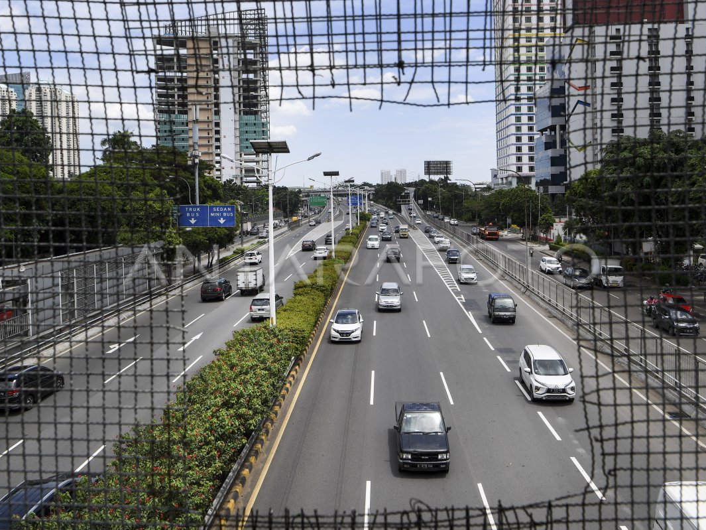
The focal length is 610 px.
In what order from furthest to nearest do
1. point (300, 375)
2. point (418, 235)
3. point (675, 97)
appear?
point (418, 235)
point (300, 375)
point (675, 97)

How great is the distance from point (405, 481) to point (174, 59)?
8.18m

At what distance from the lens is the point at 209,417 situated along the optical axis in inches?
356

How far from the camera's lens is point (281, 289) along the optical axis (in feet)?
101

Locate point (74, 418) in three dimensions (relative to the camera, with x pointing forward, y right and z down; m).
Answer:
(11.31, -5.10, 2.81)

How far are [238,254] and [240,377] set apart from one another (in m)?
34.2

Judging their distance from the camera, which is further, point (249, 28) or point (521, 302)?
point (521, 302)

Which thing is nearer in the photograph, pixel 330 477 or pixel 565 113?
pixel 565 113

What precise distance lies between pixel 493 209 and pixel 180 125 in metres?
57.1

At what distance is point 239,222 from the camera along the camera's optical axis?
48052 mm

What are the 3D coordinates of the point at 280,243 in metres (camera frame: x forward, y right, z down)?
(53.87, -6.38, -1.85)

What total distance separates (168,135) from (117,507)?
7.82ft

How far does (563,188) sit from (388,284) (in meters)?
28.2

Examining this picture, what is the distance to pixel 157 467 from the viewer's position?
592 cm

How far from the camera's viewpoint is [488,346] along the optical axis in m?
19.6

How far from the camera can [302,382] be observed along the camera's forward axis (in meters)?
16.0

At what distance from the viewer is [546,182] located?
48.6 m

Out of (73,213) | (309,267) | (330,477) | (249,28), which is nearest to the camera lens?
(73,213)

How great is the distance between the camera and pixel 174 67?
171 inches

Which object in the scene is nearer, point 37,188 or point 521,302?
point 37,188

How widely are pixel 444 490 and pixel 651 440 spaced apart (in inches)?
158

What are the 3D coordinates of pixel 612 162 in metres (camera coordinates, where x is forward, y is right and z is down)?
(3.87, 1.64, -0.65)

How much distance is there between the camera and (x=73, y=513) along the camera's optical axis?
414cm
